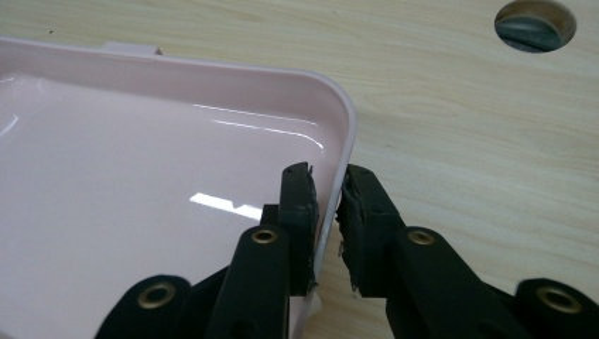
1. Nearer to camera: the spot at column 390, row 16, or the spot at column 205, row 187?
The spot at column 205, row 187
2. What's the distance to the pale pink plastic lid at pixel column 141, row 184 from the camera position in centimeters? No need to be exact. Write numbers in words.
Fifteen centimetres
3. distance camera the spot at column 421, row 167
Answer in centimeters. No need to be exact. Write numbers in words.
Twenty centimetres
4. Who's closer to the camera, the spot at column 464, row 17 or the spot at column 363, row 222?
The spot at column 363, row 222
